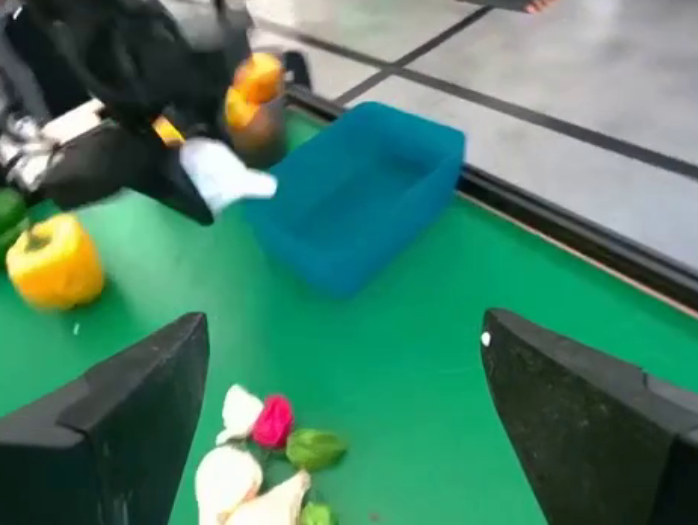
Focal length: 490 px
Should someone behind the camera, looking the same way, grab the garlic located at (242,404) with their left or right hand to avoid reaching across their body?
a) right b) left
b

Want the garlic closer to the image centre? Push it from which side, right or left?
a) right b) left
b

